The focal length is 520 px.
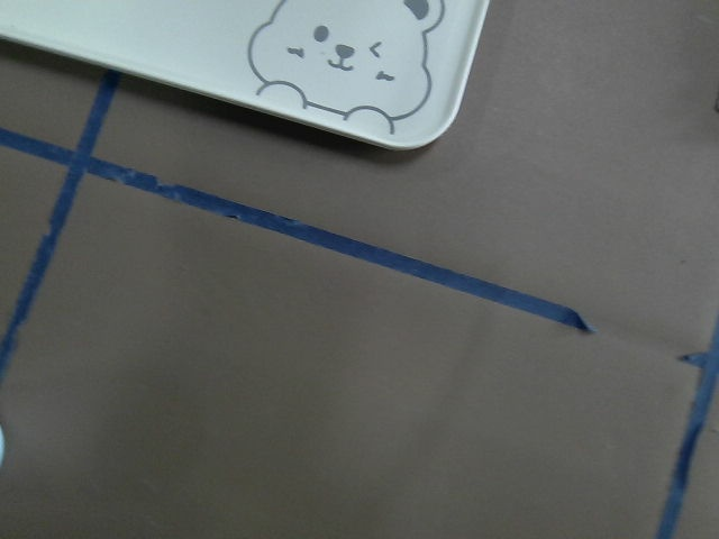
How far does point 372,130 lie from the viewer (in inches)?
12.24

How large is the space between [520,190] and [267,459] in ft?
0.710

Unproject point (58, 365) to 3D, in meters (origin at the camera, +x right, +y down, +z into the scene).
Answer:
(-0.174, 0.056, 0.299)

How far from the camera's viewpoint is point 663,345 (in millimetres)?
305

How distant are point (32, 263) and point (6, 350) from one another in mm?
52

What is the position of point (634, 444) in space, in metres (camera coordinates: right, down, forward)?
(0.158, 0.102, 0.300)

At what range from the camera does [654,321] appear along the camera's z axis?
0.306 m

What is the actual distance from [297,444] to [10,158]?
0.786 feet

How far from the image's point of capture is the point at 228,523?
0.293 meters

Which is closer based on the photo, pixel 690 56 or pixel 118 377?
pixel 118 377

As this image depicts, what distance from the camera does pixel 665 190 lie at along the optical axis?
12.33 inches

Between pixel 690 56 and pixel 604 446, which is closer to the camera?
pixel 604 446

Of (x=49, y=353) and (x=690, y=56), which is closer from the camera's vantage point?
(x=49, y=353)

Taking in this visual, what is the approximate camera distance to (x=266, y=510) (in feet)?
0.964

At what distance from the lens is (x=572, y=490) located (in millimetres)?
297

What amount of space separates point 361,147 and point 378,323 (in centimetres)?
10.6

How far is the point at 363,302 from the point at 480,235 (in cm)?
8.0

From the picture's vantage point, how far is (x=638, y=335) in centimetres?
30.5

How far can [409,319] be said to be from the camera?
0.304m

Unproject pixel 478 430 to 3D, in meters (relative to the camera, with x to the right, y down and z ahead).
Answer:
(0.067, 0.094, 0.299)

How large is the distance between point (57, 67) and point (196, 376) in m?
0.205
